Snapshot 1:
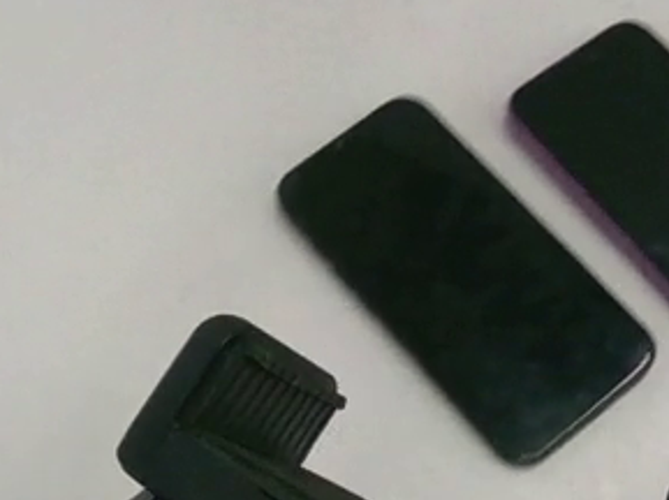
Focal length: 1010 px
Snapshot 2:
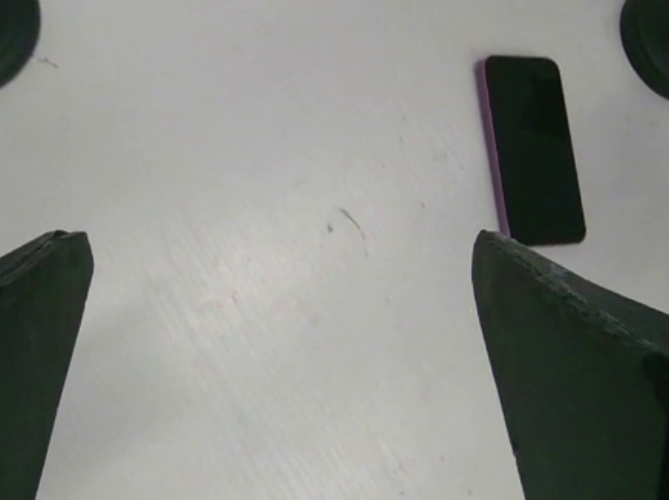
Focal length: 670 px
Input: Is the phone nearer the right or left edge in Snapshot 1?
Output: right
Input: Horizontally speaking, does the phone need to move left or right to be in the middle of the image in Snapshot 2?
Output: left
